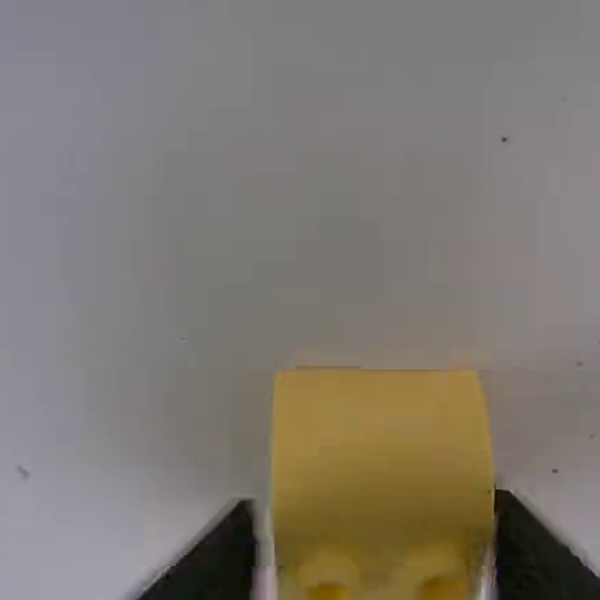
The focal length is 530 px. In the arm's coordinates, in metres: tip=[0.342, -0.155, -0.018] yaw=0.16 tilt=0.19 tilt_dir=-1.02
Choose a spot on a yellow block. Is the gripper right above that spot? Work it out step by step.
Yellow block: pixel (383, 449)
Going straight down, the gripper lands at: (375, 524)
Offset right in the picture: about 0.001 m
Offset up in the picture: about 0.025 m
Picture right, in the arm's axes = (cos(yaw), sin(yaw)) = (cos(0.16), sin(0.16)) = (0.987, 0.159)
Picture up, in the arm's axes = (-sin(yaw), cos(yaw)) = (-0.159, 0.987)
Move = offset right * picture right + offset up * picture up = 0.001 * (0.987, 0.159) + 0.025 * (-0.159, 0.987) = (-0.003, 0.025) m
Goal = tip + move = (0.342, -0.155) + (-0.003, 0.025) = (0.339, -0.130) m
Distance to move = sqrt((-0.003)^2 + 0.025^2) = 0.025 m
Lined up (within 0.02 m)? 0.025 >= 0.02, so no
